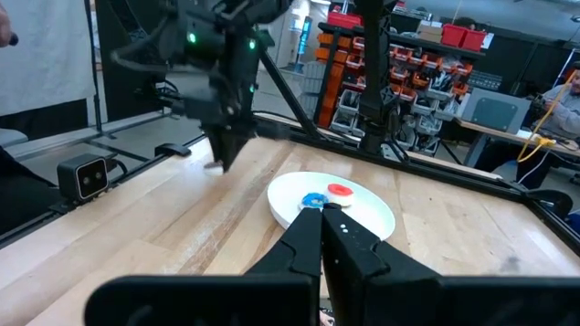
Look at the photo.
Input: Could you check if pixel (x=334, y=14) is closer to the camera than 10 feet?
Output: Yes
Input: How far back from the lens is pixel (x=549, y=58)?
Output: 11.1 feet
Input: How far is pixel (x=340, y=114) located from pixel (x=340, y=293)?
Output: 8.1 feet
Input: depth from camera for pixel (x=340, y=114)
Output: 8.1 feet
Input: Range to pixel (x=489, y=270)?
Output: 1.3 feet
